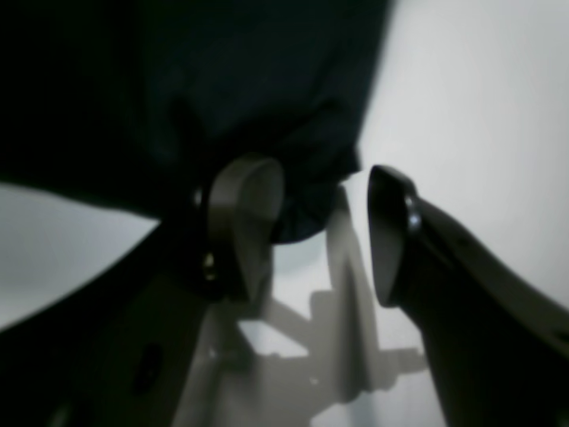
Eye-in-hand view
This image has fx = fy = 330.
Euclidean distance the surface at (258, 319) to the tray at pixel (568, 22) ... No tray in this image
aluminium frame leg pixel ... Aluminium frame leg not visible
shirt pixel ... (262, 88)
